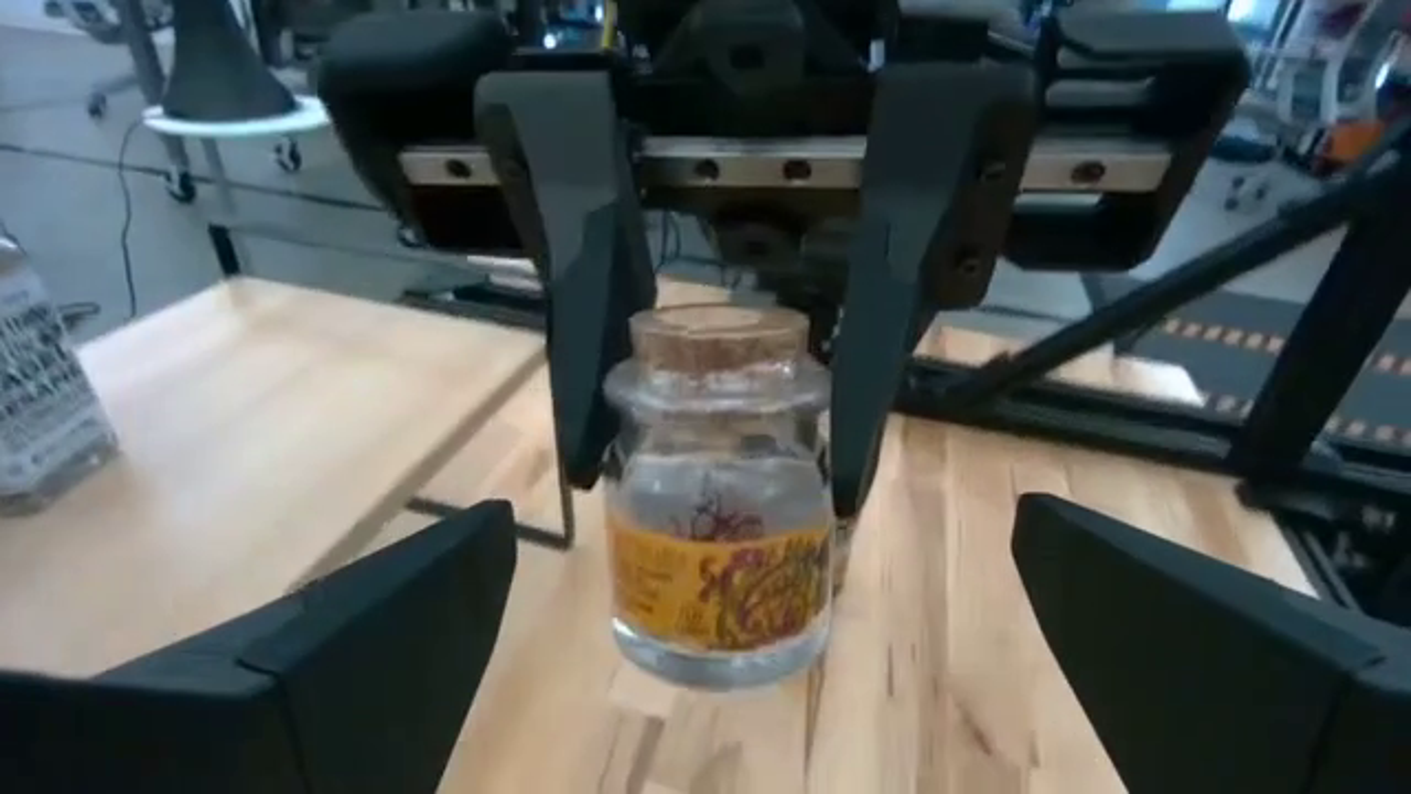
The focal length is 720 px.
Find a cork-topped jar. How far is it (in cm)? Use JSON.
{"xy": [717, 389], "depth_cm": 10.8}
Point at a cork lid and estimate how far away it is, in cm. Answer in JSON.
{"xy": [697, 338], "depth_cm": 10.6}
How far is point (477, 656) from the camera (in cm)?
9.2
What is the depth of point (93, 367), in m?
0.32
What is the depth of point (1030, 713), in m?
0.36
